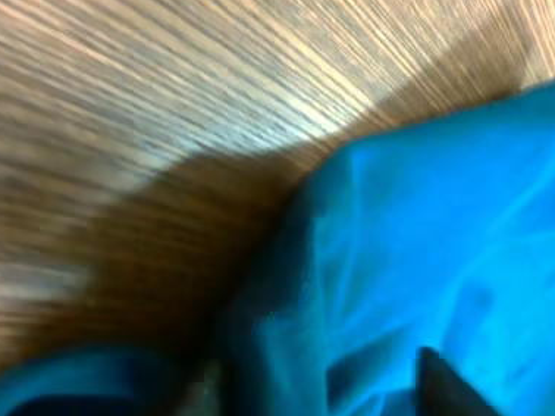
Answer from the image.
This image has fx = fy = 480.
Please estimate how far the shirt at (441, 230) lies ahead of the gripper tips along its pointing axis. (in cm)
6.8 cm.
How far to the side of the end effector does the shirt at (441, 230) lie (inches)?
Right by 1.6 in.
